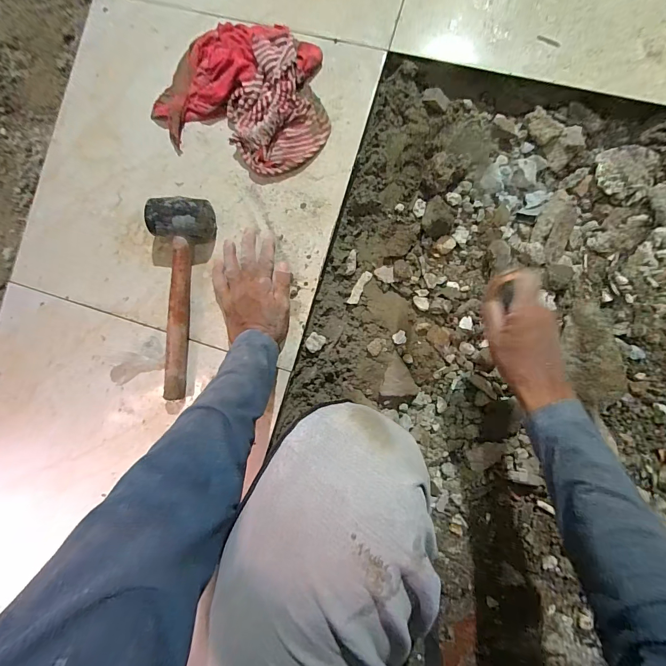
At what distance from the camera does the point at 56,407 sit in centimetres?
58.0

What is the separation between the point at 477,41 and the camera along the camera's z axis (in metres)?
0.523

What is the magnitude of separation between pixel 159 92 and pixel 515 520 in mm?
871

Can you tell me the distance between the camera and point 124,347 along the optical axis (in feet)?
1.850

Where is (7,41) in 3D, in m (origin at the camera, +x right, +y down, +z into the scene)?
(-0.617, -0.553, 0.683)

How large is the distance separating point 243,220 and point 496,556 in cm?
64.4

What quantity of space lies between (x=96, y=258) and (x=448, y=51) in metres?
0.625

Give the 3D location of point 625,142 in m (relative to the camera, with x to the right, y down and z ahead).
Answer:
(0.439, -0.286, 0.540)

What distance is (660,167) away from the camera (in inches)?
20.57

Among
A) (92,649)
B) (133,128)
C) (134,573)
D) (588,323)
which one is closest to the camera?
(92,649)

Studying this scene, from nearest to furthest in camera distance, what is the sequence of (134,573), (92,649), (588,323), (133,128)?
1. (92,649)
2. (134,573)
3. (588,323)
4. (133,128)

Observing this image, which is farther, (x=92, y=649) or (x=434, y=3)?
(x=434, y=3)

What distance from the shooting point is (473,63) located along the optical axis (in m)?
0.529

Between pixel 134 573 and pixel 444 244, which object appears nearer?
pixel 134 573

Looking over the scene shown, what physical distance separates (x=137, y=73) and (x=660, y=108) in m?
0.791

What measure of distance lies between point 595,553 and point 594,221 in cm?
45.9

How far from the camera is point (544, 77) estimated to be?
0.509m

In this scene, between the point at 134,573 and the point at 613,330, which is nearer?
the point at 134,573

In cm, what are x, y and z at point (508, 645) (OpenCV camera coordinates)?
(26.3, 46.9, 54.0)

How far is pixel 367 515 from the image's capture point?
19.2 centimetres

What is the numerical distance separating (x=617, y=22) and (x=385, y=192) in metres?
0.384

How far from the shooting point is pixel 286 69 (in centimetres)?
51.2

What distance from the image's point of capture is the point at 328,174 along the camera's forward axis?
540 mm
